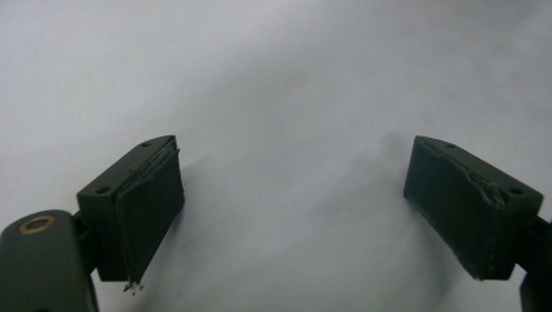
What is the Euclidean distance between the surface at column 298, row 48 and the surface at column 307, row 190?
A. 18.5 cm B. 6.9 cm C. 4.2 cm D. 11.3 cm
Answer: B.
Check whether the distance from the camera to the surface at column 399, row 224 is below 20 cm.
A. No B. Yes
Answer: B.
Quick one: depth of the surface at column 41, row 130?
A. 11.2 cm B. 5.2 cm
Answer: A.
